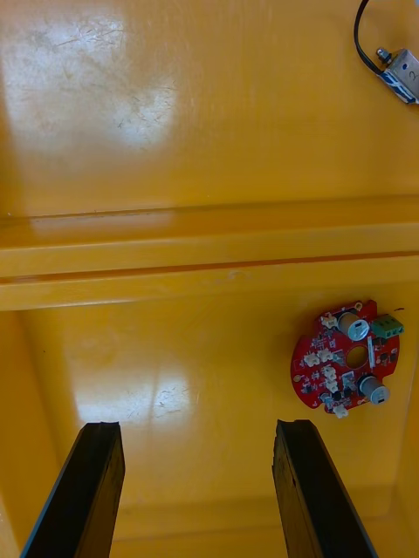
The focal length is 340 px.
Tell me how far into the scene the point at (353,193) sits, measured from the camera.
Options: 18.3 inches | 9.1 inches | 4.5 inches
9.1 inches
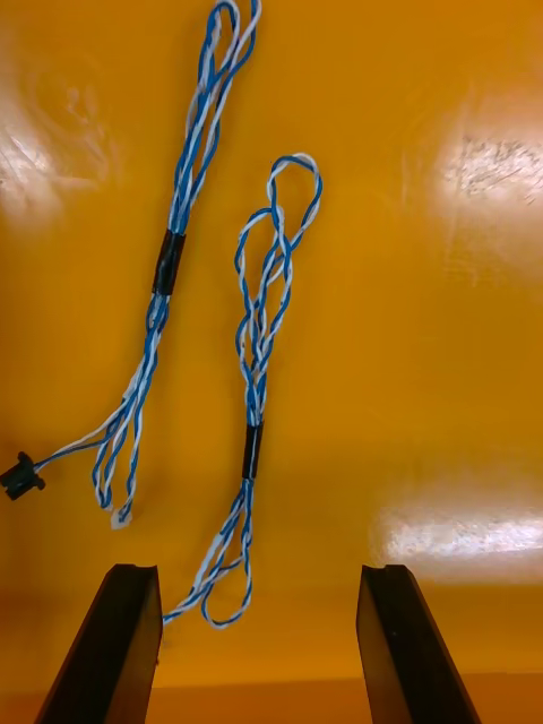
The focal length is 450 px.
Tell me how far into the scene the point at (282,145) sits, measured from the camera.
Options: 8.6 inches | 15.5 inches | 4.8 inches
4.8 inches
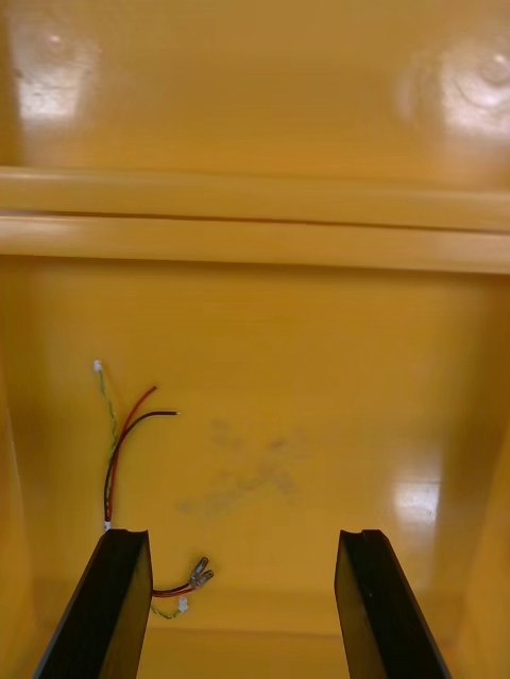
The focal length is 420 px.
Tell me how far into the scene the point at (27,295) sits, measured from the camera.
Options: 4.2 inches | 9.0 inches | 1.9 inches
9.0 inches
